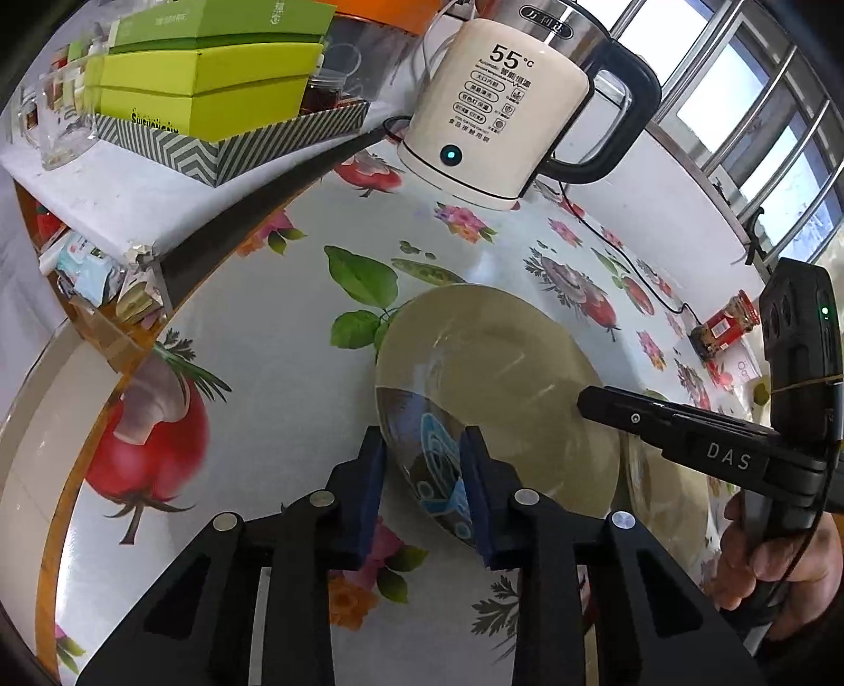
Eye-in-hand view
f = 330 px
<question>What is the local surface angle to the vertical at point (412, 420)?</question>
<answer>Approx. 77 deg</answer>
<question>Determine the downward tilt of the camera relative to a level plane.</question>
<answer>Approx. 49 deg</answer>
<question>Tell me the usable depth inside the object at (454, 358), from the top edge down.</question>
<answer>Approx. 1.2 cm</answer>
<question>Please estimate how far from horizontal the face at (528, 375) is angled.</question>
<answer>Approx. 9 deg</answer>
